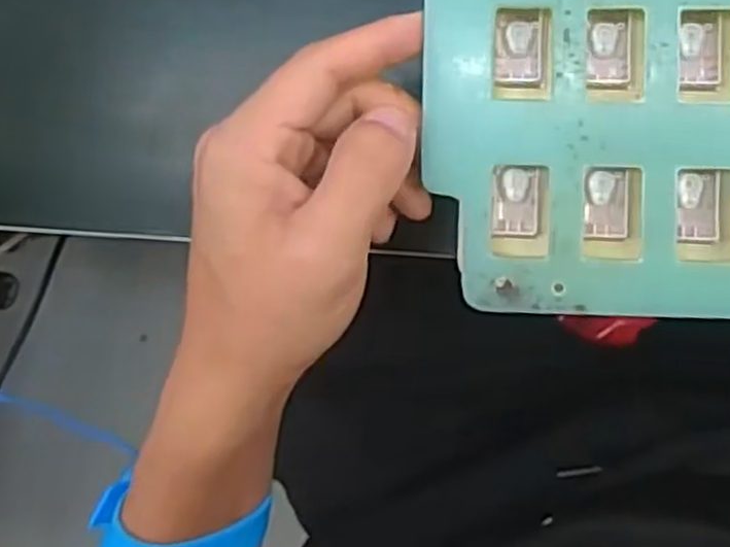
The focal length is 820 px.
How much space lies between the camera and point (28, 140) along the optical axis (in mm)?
412

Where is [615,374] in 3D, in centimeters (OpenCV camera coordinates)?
(13.8, 5.5, 44.3)

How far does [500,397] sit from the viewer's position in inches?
17.13

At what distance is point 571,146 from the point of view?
0.884 feet

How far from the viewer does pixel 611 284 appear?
27.3cm

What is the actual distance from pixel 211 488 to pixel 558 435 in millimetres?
186

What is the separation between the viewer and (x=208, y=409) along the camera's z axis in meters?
0.30

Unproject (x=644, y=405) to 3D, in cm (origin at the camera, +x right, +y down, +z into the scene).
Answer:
(14.7, 6.9, 42.5)

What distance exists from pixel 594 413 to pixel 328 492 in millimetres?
147

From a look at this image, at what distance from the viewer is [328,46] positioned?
0.881ft

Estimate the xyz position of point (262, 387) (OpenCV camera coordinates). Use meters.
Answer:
(-0.031, 0.036, 0.291)

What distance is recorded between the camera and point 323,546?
18.67 inches

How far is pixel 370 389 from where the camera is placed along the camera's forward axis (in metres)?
0.46

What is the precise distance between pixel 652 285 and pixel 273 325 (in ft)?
0.41

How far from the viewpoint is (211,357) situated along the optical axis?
28.7 centimetres
